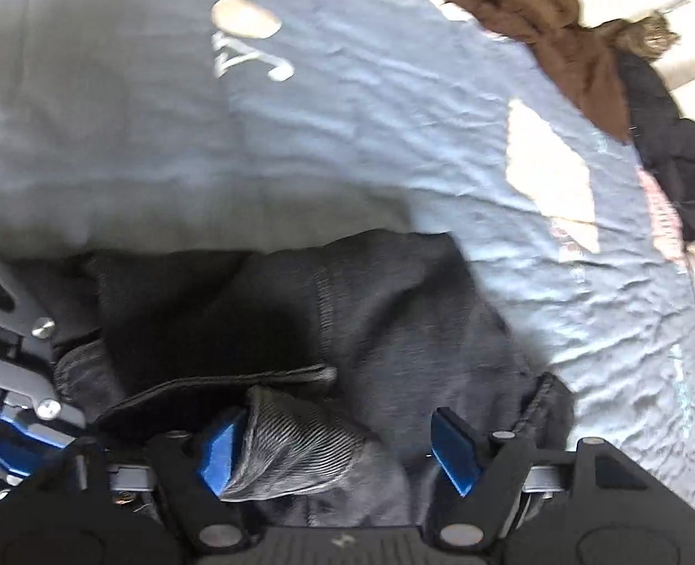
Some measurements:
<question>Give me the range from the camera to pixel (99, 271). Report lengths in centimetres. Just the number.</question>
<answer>17.3</answer>
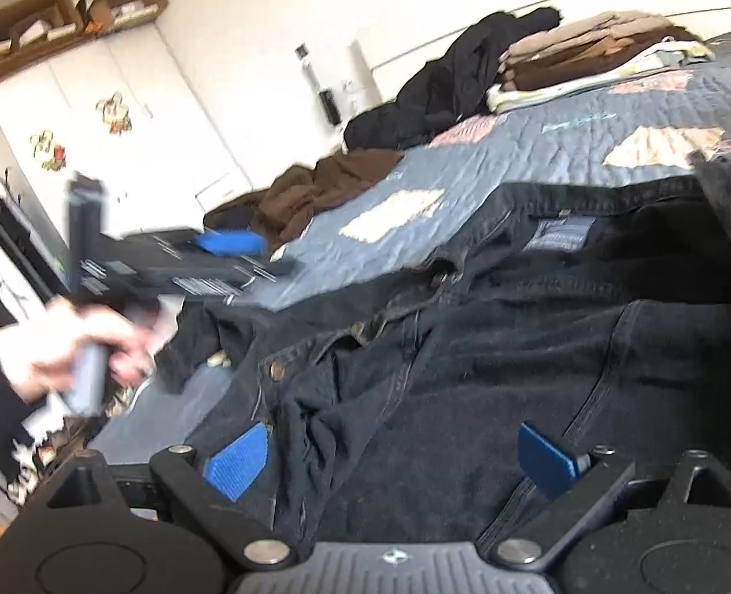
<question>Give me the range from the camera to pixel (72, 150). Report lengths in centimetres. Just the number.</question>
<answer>162.1</answer>
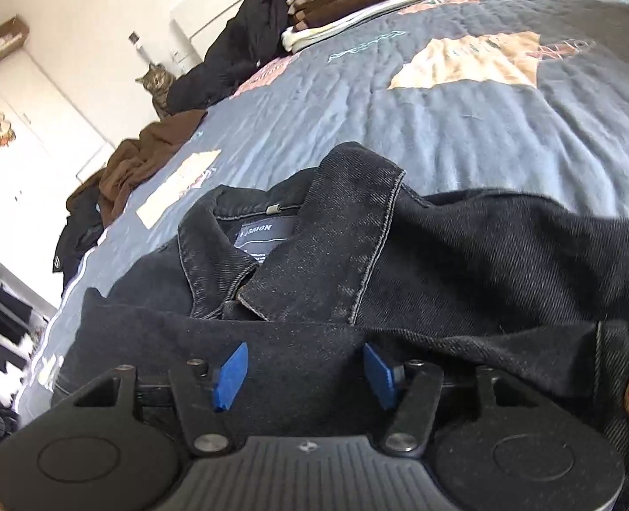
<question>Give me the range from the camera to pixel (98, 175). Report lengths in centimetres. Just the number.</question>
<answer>104.6</answer>
